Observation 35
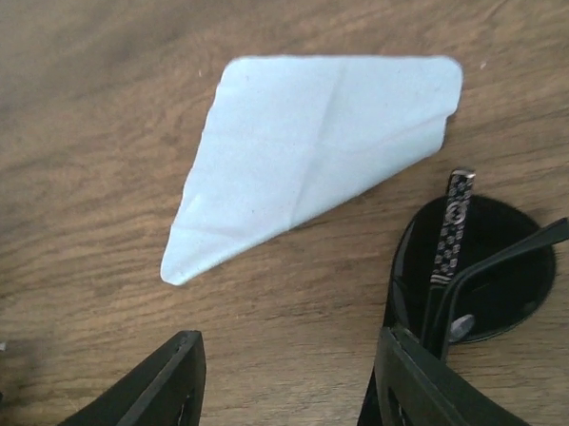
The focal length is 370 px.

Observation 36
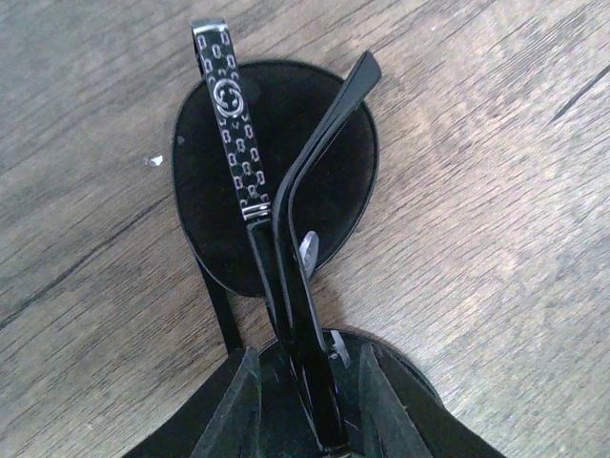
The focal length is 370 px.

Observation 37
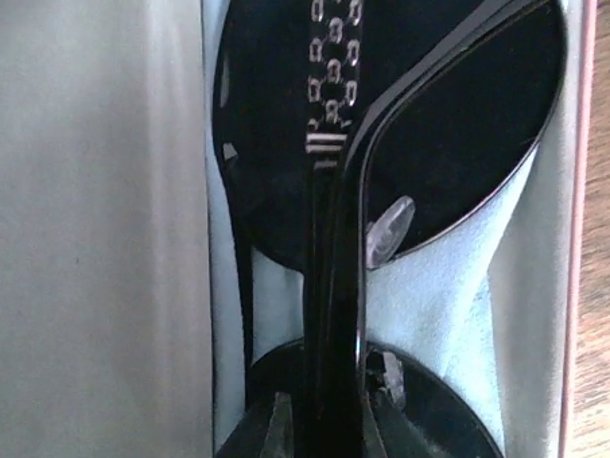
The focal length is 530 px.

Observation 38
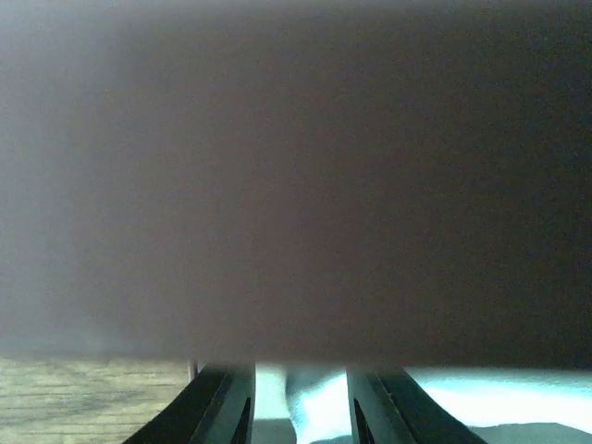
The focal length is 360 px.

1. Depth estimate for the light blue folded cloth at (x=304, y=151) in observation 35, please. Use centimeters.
19.2 centimeters.
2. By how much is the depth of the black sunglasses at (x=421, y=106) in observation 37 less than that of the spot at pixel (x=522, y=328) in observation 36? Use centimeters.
2.1 centimeters.
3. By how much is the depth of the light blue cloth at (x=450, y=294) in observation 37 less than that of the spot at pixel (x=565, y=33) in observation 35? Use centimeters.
5.8 centimeters.
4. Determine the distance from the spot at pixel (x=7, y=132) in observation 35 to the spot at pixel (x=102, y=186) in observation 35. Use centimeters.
13.2 centimeters.
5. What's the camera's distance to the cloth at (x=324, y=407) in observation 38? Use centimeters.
10.2 centimeters.
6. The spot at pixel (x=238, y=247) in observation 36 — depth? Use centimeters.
10.4 centimeters.
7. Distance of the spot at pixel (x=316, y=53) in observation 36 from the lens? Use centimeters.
10.5 centimeters.
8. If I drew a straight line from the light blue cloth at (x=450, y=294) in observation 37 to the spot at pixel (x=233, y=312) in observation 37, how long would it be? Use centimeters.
4.4 centimeters.
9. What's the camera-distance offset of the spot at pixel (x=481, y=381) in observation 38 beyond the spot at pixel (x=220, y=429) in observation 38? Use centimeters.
3.0 centimeters.
